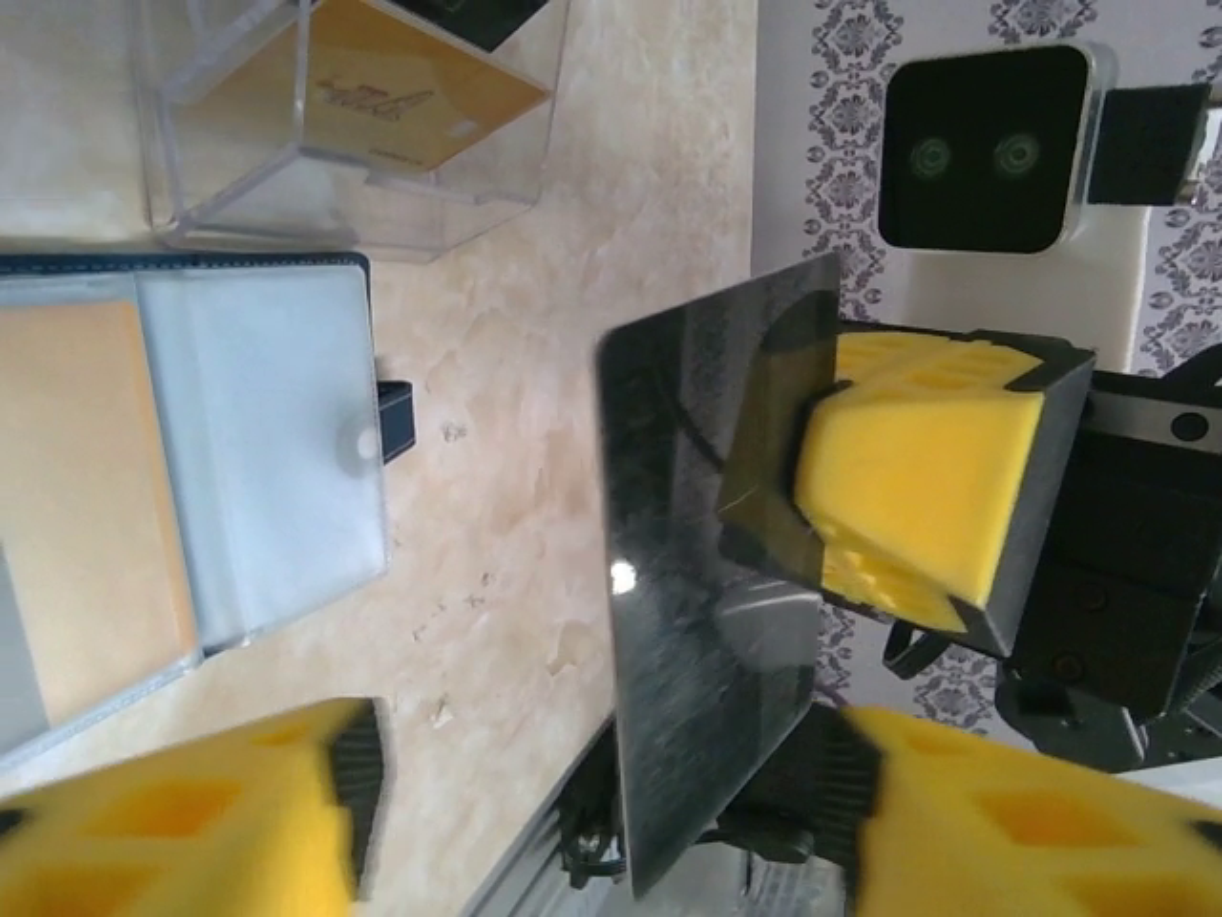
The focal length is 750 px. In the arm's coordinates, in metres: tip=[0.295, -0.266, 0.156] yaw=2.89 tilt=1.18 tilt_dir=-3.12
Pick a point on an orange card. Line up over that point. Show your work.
Orange card: at (86, 516)
Going straight down, the gripper lands at: (604, 739)
Offset right in the picture ~ 0.017 m (measured parallel to the ground, though from here the point appears left of the landing spot)
Offset up in the picture ~ 0.010 m
Picture right, in the arm's axes = (cos(yaw), sin(yaw)) = (cos(2.89), sin(2.89)) = (-0.969, 0.249)
Picture up, in the arm's axes = (-sin(yaw), cos(yaw)) = (-0.249, -0.969)
Move = offset right * picture right + offset up * picture up = 0.017 * (-0.969, 0.249) + 0.010 * (-0.249, -0.969) = (-0.019, -0.005) m
Target = tip + move = (0.295, -0.266) + (-0.019, -0.005) = (0.276, -0.271) m
Length of the move = sqrt((-0.019)**2 + (-0.005)**2) = 0.01965 m
Lined up to begin with (within 0.02 m)? 0.01965 < 0.02, so yes
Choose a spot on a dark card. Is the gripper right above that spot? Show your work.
Dark card: at (707, 574)
Going straight down, the gripper lands at: (604, 739)
Offset right in the picture ~ 0.015 m
Offset up in the picture ~ 0.017 m
Picture right, in the arm's axes = (cos(yaw), sin(yaw)) = (cos(2.89), sin(2.89)) = (-0.969, 0.249)
Picture up, in the arm's axes = (-sin(yaw), cos(yaw)) = (-0.249, -0.969)
Move = offset right * picture right + offset up * picture up = 0.015 * (-0.969, 0.249) + 0.017 * (-0.249, -0.969) = (-0.019, -0.013) m
Target = tip + move = (0.295, -0.266) + (-0.019, -0.013) = (0.276, -0.279) m
Length of the move = sqrt((-0.019)**2 + (-0.013)**2) = 0.023 m
Lined up (within 0.02 m)? 0.023 >= 0.02, so no
